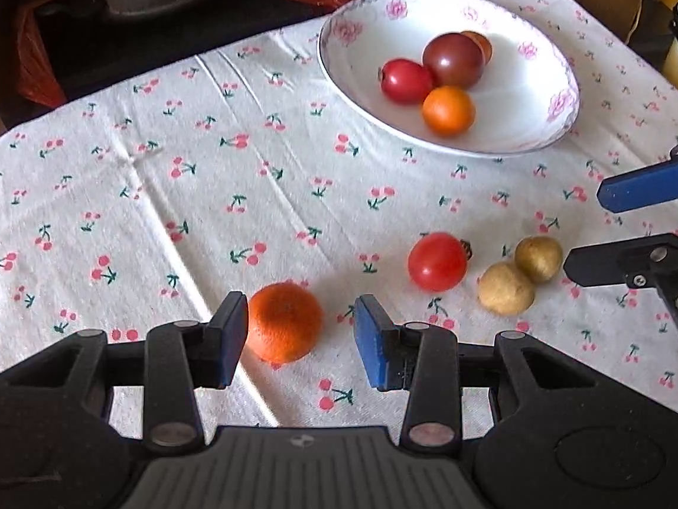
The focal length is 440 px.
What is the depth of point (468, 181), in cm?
25.0
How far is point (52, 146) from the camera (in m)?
0.265
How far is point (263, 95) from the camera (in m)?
0.288
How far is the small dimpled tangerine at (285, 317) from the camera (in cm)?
18.9
